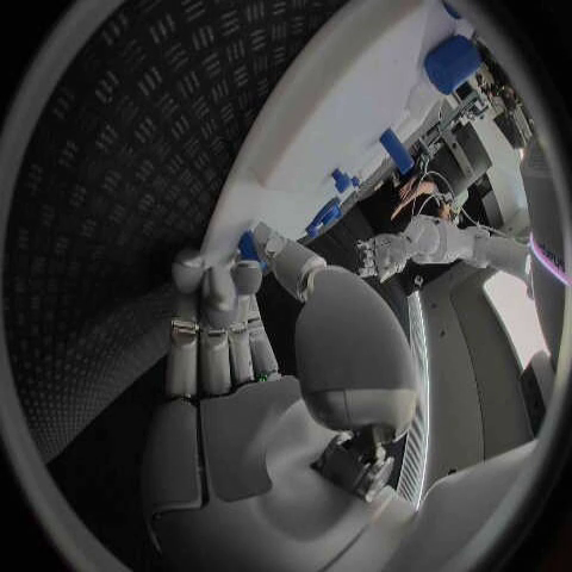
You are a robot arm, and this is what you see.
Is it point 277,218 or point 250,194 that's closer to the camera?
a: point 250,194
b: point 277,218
a: point 250,194
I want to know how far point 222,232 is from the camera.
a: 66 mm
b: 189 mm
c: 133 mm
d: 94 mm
d: 94 mm
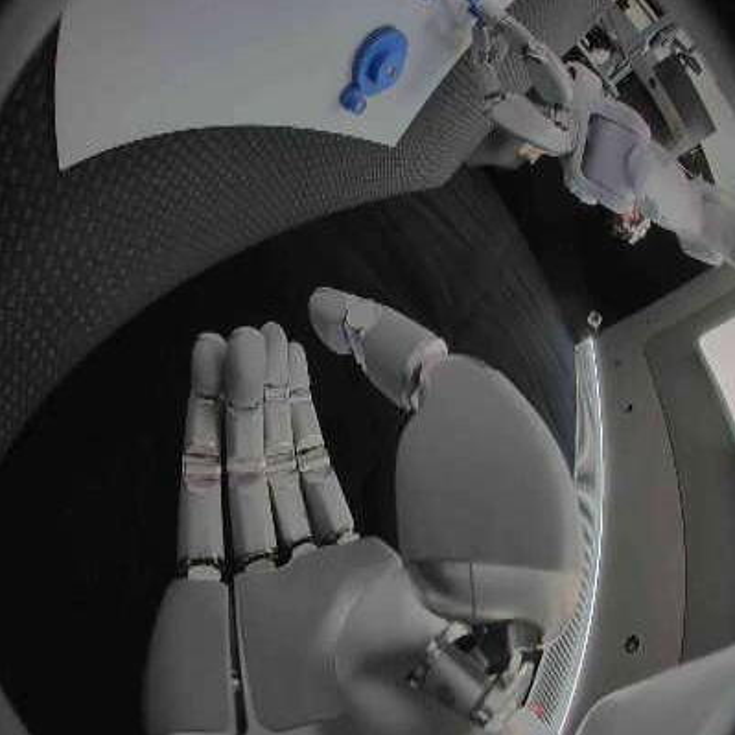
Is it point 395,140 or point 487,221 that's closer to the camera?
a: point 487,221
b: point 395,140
b: point 395,140
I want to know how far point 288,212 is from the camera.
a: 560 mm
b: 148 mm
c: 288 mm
c: 288 mm
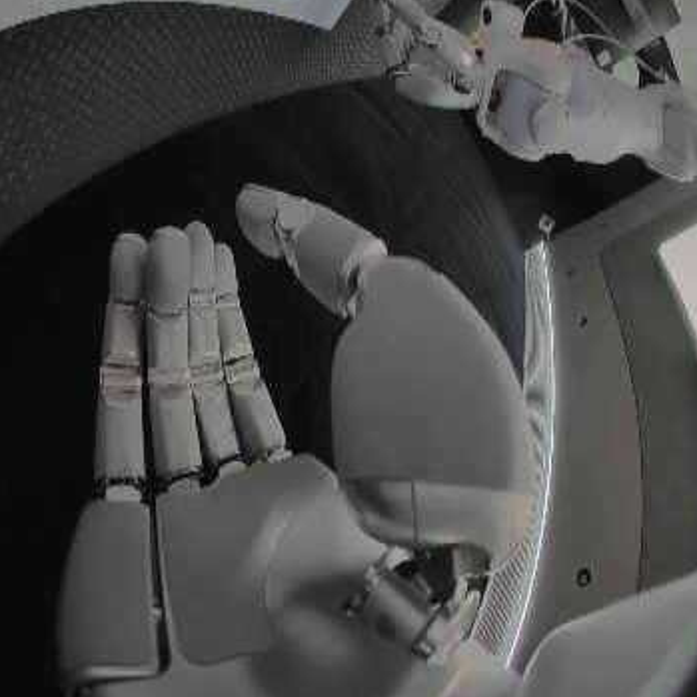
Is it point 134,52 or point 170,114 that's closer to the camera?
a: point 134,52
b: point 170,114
a: point 134,52
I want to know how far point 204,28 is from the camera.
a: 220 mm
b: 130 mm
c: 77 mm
b: 130 mm
